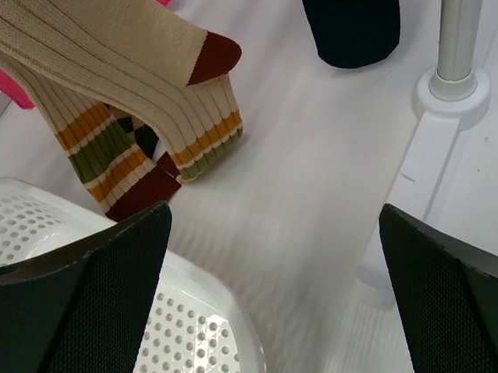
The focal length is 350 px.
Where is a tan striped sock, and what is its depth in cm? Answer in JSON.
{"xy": [73, 19], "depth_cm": 16.9}
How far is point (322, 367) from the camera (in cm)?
24.3
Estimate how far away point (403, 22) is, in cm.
36.2
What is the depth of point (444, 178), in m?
0.275
